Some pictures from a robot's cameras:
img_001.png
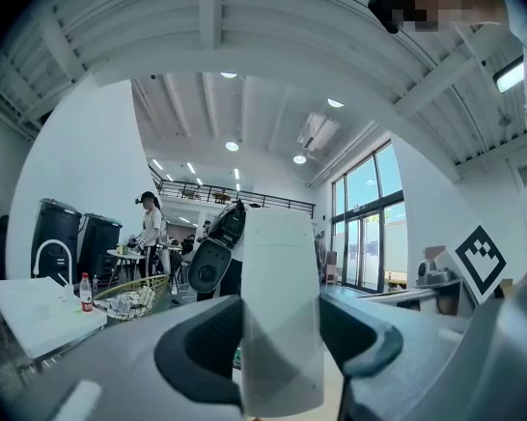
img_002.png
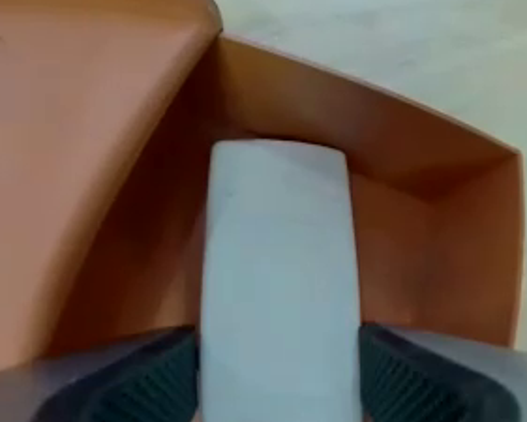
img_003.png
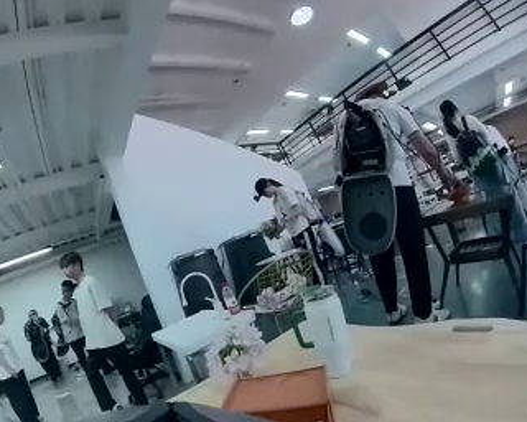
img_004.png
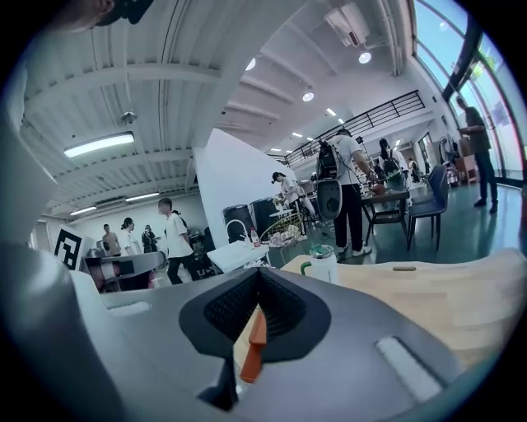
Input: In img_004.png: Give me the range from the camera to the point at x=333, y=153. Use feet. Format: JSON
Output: {"result_ft": 3.7}
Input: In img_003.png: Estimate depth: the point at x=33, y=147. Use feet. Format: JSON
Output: {"result_ft": 6.1}
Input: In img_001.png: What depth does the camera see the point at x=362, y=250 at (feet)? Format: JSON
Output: {"result_ft": 12.2}
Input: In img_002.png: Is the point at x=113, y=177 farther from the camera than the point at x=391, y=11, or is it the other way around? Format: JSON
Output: {"result": "point at x=391, y=11"}
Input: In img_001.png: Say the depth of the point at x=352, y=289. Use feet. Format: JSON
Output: {"result_ft": 11.8}
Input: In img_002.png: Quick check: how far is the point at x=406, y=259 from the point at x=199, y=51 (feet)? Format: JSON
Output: {"result_ft": 0.4}
